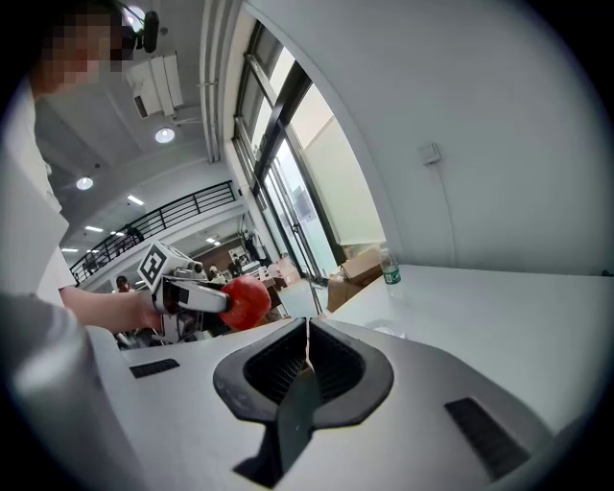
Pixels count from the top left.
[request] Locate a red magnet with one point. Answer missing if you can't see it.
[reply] missing
[request] Estimate depth: the spot at pixel (422, 289).
[reply] around 18.5 inches
[request] Tell me how far into the scene the spot at pixel (330, 120) sits, measured from the camera.
[reply] around 41.9 inches
